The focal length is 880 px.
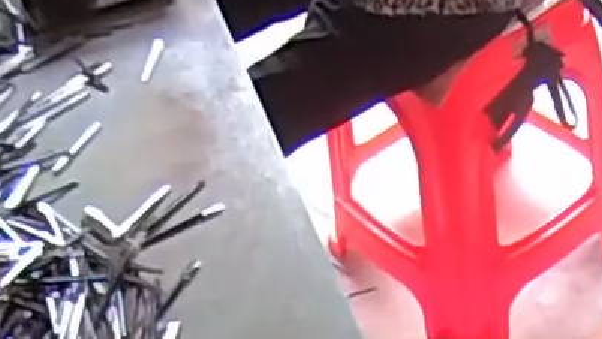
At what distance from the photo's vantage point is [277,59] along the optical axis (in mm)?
1084

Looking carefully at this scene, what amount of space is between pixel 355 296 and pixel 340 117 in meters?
0.465

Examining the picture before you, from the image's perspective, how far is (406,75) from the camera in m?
1.070

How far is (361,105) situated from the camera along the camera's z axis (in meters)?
1.078

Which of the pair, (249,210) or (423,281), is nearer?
(249,210)

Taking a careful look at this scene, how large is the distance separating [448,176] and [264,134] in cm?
49.0

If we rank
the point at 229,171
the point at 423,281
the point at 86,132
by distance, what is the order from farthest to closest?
the point at 423,281 > the point at 86,132 > the point at 229,171

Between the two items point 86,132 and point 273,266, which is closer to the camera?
point 273,266

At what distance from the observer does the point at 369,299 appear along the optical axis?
1.450 metres

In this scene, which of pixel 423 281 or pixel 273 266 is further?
pixel 423 281

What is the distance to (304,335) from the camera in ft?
1.948

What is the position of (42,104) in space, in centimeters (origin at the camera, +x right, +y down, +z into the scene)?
(-23.6, -6.1, 88.4)

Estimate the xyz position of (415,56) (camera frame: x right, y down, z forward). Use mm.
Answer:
(138, -136, 1053)

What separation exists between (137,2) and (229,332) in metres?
0.510

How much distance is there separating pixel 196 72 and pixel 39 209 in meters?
0.202

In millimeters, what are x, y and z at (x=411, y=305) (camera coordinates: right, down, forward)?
(178, 219, 1410)

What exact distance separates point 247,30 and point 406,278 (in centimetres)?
44.3

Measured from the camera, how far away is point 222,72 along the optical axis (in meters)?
0.868

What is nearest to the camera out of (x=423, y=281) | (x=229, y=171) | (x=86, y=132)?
(x=229, y=171)

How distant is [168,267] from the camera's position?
66.0cm

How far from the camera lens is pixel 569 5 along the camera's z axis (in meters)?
1.178

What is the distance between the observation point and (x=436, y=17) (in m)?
1.027

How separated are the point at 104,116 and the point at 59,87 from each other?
6.9 centimetres
